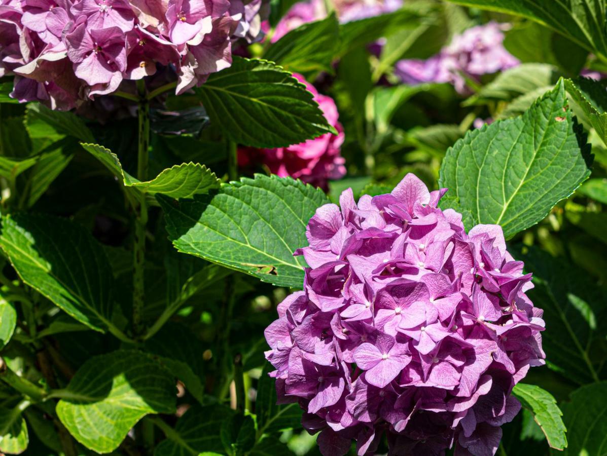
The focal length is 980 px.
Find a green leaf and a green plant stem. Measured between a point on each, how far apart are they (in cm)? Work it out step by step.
Green leaf: at (247, 227), depth ≈ 61.1 cm
Green plant stem: at (140, 214), depth ≈ 64.8 cm
Difference across the image ≈ 7.4 cm
Depth difference = 64.8 - 61.1 = 3.7 cm
Distance = √(difference across the image² + depth difference²) = √(7.4² + 3.7²) = 8.3 cm
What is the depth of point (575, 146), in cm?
60.6
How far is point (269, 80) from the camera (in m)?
0.63
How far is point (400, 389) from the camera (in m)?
0.53
